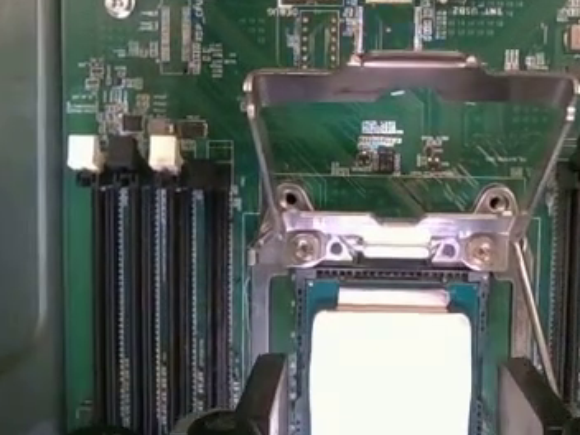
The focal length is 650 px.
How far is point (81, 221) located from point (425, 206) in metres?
0.093

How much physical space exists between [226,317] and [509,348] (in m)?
0.076

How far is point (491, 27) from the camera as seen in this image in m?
0.165

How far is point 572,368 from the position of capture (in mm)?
169

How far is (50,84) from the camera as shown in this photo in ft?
0.578

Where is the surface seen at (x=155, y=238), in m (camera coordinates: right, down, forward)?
(-0.036, 0.005, 0.178)

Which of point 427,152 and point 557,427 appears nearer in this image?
point 557,427

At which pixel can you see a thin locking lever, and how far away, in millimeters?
[529,302], 169 millimeters

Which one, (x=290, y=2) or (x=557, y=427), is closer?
(x=557, y=427)

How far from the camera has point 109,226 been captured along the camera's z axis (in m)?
0.176

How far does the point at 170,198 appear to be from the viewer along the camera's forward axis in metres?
0.174

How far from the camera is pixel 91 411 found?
18.7 cm

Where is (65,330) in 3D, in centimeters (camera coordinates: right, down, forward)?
(-6.2, 3.1, 18.5)

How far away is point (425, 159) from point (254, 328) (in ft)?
0.213

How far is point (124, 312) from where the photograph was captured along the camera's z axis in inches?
7.12

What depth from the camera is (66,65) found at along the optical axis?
17.8cm

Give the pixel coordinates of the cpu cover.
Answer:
(409, 81)
